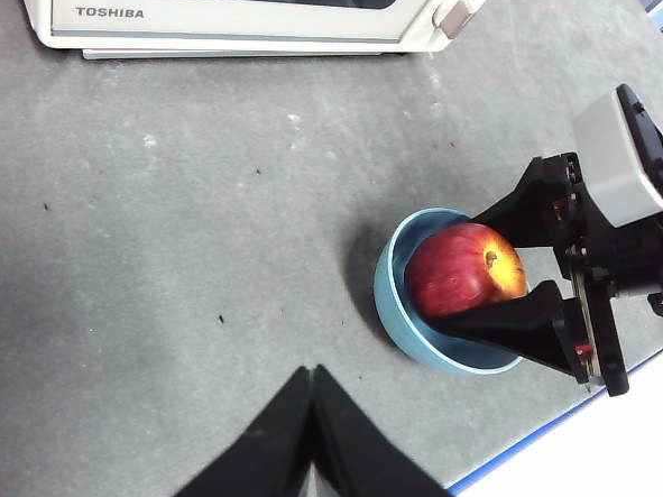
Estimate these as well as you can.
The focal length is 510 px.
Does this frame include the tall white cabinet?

no

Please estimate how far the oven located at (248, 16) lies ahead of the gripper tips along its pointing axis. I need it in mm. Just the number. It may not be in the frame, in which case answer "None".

305

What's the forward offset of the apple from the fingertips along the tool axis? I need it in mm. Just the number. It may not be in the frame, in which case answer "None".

202

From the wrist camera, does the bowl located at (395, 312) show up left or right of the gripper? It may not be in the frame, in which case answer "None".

right

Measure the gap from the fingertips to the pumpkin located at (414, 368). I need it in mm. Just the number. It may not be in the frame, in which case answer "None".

None

